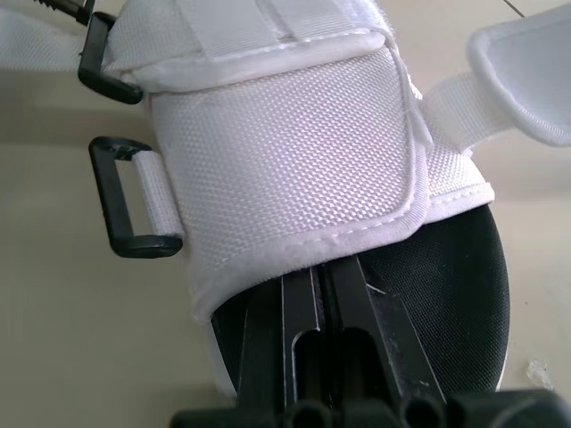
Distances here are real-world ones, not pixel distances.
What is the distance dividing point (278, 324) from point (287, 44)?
0.072 meters

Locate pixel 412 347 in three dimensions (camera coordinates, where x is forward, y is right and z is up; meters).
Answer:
(0.060, 0.022, -0.023)

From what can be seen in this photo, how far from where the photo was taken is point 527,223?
16.9cm

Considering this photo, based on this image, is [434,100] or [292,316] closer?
[292,316]

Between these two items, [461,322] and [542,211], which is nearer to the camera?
[461,322]

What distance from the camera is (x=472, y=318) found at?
0.103 meters

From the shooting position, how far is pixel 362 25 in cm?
10.0

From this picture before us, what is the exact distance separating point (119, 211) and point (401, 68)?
8.7cm

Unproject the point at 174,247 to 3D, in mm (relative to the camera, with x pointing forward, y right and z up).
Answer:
(86, -28, -8)

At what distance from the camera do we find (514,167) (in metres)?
0.191

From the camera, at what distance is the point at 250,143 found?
0.086 m

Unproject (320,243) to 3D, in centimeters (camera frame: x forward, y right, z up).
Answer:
(7.1, 0.7, -0.6)

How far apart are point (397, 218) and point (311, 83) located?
0.043 m

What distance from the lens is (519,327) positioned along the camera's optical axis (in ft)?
0.453

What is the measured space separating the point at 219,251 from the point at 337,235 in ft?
0.087

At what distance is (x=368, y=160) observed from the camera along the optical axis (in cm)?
8.6

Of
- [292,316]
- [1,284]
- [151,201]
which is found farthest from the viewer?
[1,284]

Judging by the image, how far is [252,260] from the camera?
0.236ft

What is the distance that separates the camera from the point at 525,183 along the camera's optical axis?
18.5 cm

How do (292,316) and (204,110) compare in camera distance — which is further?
(204,110)

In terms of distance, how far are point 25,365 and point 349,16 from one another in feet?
0.502

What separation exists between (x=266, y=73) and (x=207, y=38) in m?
0.020

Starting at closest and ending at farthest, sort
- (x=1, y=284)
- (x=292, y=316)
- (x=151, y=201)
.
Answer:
(x=292, y=316), (x=151, y=201), (x=1, y=284)
